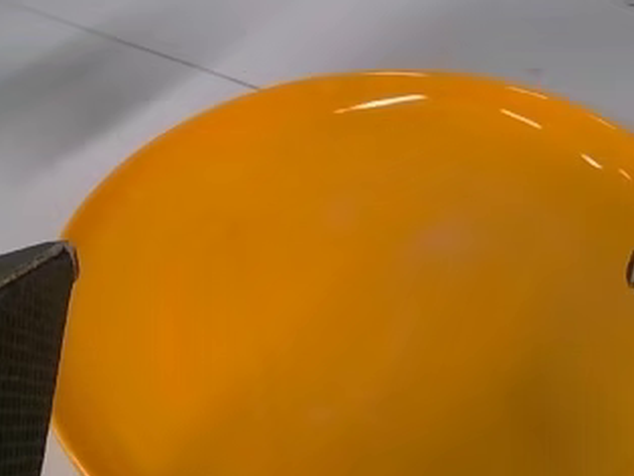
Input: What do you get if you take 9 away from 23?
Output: Taking 9 away from 23 leaves 14.
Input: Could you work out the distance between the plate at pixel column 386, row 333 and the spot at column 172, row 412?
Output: 6.5 centimeters
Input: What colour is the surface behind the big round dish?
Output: Light grey or white
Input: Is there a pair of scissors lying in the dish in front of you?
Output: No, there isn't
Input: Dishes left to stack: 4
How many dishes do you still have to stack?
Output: 4 dishes
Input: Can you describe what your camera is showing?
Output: I see a large, shiny orange plate or shallow bowl on a pale surface, with a dark gripper finger at the left edge and a small dark bit at the right edge.
